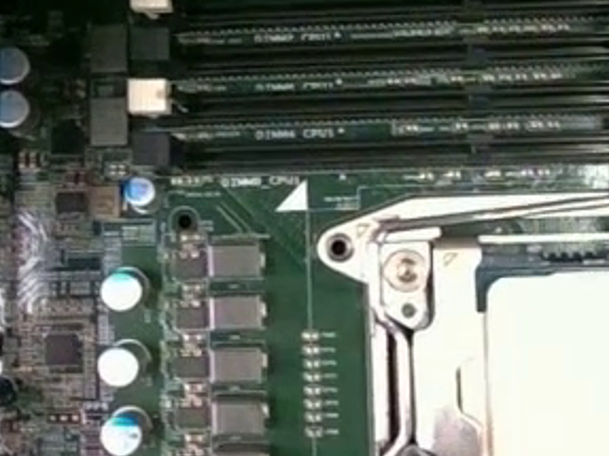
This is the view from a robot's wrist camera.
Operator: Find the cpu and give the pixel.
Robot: (x=593, y=380)
